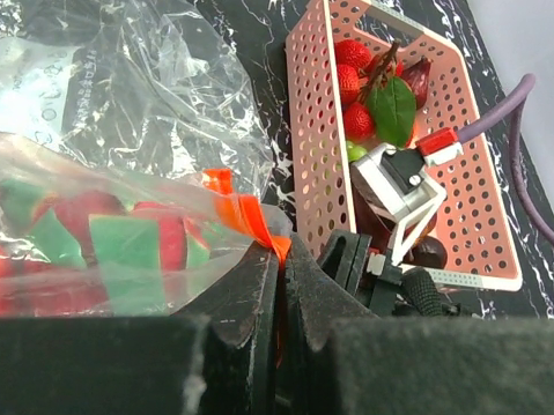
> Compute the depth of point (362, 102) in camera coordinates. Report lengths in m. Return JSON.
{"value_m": 0.429}
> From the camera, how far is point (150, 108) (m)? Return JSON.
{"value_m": 0.367}
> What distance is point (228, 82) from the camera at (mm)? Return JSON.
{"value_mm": 423}
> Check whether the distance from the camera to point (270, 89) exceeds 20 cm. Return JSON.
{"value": true}
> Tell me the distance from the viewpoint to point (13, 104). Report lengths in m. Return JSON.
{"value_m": 0.308}
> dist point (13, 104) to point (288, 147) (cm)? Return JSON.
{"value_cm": 23.0}
